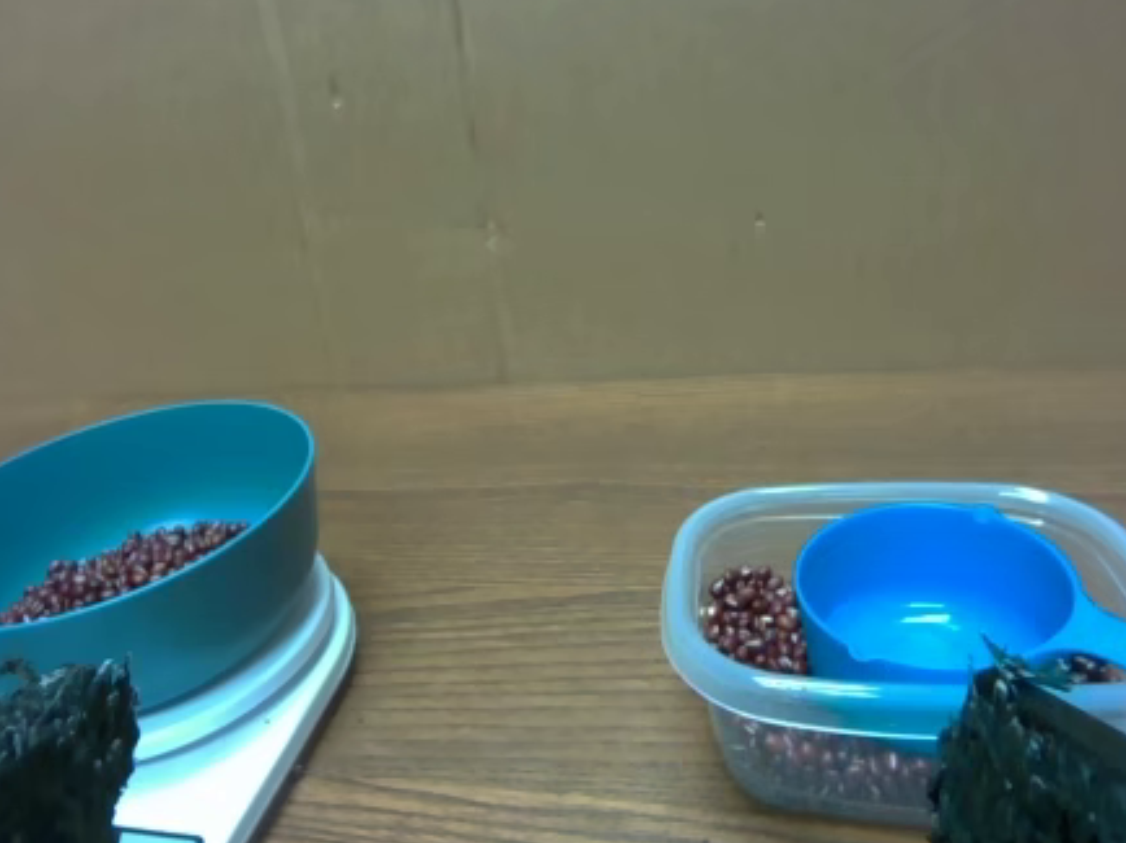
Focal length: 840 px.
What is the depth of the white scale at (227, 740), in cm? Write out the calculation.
Actual size ≈ 4.8 cm
Edges: (188, 698), (298, 762)
Size in the image = √((298 − 188)² + (762 − 698)²) = 127 px
Depth = focal length × actual size ÷ size in the image = 840 × 4.8 ÷ 127 = 31.7 cm
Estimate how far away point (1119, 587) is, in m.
0.282
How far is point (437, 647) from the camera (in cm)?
39.0
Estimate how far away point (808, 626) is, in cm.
28.4
